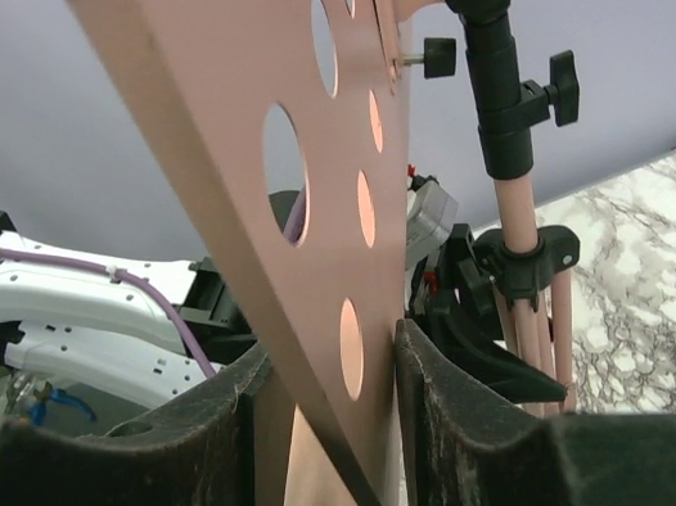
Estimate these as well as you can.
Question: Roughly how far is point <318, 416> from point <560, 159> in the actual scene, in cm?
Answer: 79.3 centimetres.

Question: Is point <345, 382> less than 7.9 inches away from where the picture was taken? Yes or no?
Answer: Yes.

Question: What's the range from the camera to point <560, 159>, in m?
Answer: 0.776 metres.

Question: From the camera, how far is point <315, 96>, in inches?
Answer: 4.2 inches.

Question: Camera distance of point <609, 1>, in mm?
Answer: 634 millimetres.

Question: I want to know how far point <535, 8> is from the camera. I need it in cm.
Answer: 62.3 centimetres.

